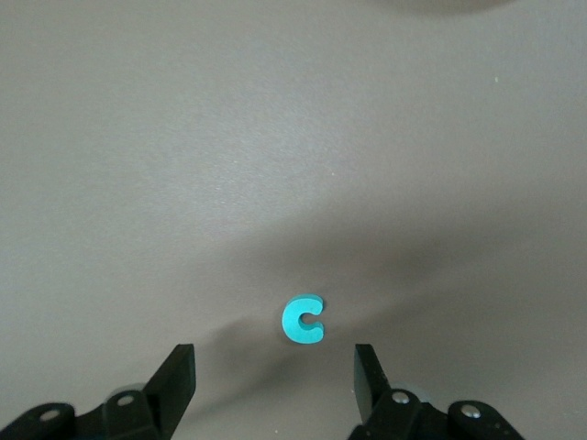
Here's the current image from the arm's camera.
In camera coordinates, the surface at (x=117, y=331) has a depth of 0.195 m.
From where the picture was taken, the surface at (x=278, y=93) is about 0.183 m away.
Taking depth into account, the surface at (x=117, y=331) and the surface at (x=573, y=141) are 0.260 m apart.
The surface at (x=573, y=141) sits 0.178 m from the camera.
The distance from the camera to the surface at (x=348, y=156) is 0.184 m.
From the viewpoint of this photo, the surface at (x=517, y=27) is 0.176 m away.
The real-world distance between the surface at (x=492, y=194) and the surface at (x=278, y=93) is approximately 0.122 m.
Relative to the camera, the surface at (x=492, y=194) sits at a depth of 0.182 m.
